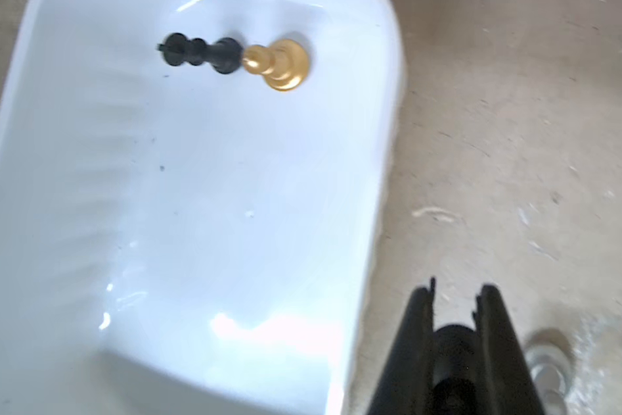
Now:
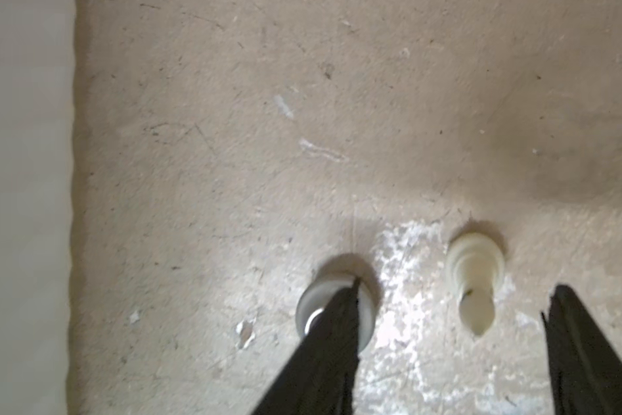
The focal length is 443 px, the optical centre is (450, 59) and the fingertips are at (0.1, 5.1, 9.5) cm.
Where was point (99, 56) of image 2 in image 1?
[407, 161]
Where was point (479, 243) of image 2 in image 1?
out of view
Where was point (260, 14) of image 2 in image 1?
[515, 151]
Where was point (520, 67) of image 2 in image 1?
out of view
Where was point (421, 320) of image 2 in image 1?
[599, 389]
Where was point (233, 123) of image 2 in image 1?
[487, 221]
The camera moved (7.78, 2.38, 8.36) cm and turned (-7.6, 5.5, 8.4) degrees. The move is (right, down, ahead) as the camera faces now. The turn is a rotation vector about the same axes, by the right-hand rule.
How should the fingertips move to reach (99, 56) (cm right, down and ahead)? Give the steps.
Match in image 1: (407, 161)
Lens distortion: small
Without the rotation = (407, 161) rotated by (7.6, -5.5, -8.4) degrees = (376, 110)
Disparity in x = 376 - 99 = 277 px
Pixels from centre = 376 - 450 = -74 px
Depth = (focal length · move right - pixels from centre · move ahead) / disparity = (443 · 7.78 - (-74) · 8.36) / 277 = (3446.54 - (-618.64)) / 277 = 4065.18 / 277 = 14.7 cm
Right of the camera = (x - centre x) · depth / focal length = (99 - 450) · 14.7 / 443 = -11.6 cm
Down from the camera = (y - centre y) · depth / focal length = (56 - 59) · 14.7 / 443 = -0.1 cm
Offset = (right, down, depth) - fingertips = (-11.6, -0.1, 14.7) - (0.1, 5.1, 9.5) = (-11.7, -5.2, 5.2) cm
Between the fingers? no
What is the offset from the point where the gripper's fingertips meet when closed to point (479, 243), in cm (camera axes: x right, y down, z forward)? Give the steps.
Match in image 1: out of view, so can't triangulate
Depth ≈ 14.2 cm
Right of the camera ≈ 0.9 cm
Down from the camera ≈ 5.5 cm
Offset = (right, down, depth) - fingertips = (0.9, 5.5, 14.2) - (0.1, 5.1, 9.5) = (0.8, 0.4, 4.7) cm
Between the fingers? no
